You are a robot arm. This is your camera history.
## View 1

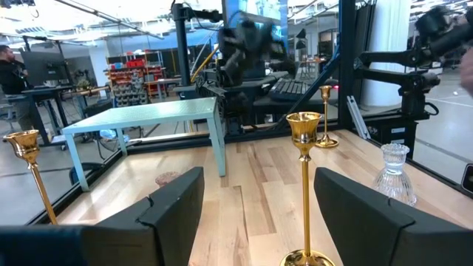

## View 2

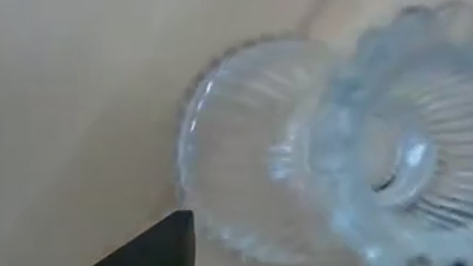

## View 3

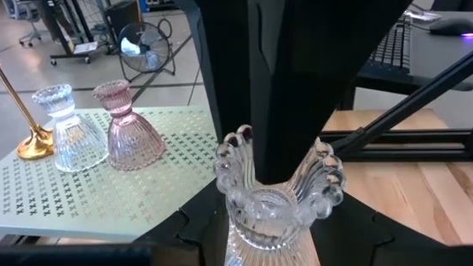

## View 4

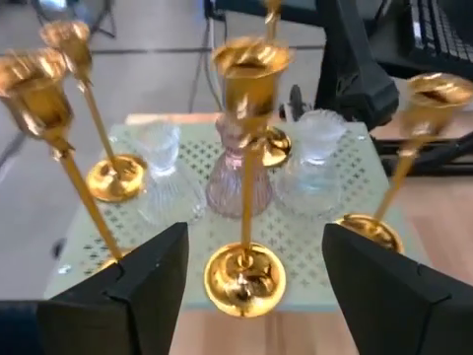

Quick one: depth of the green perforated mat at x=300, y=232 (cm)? Approx. 29.8 centimetres
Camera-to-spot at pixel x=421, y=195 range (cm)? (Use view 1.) Approx. 42.8 centimetres
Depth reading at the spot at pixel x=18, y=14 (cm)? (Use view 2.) Approx. 14.5 centimetres
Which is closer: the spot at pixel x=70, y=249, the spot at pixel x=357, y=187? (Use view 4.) The spot at pixel x=70, y=249
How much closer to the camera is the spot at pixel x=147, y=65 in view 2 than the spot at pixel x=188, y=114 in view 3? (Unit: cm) 27.4 centimetres
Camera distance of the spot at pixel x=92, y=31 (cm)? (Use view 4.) Approx. 280.8 centimetres
